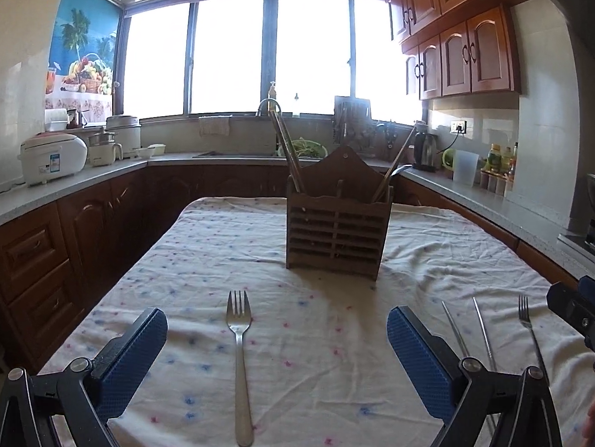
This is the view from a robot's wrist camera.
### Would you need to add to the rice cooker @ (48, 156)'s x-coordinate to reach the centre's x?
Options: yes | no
yes

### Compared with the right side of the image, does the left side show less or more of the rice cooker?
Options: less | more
more

